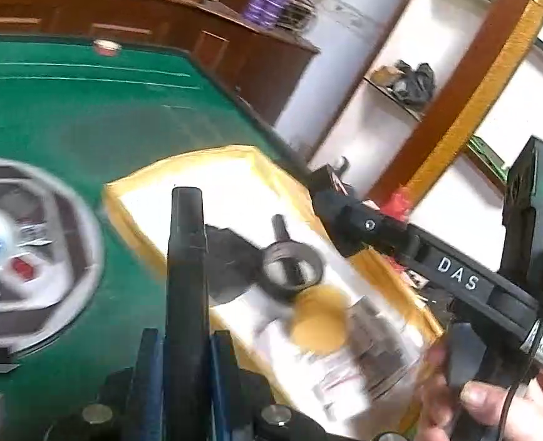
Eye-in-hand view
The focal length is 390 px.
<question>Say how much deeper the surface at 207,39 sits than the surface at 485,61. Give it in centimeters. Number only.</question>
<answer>31.3</answer>
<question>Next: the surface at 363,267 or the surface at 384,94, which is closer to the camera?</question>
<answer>surface at 363,267</answer>
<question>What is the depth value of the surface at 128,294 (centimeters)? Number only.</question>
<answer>26.9</answer>
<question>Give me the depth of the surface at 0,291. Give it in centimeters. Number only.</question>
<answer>20.8</answer>
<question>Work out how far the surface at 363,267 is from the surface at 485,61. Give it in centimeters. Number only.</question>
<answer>114.0</answer>
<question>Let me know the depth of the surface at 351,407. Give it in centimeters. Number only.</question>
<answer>25.9</answer>
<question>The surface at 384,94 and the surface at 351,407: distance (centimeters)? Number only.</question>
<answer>126.5</answer>
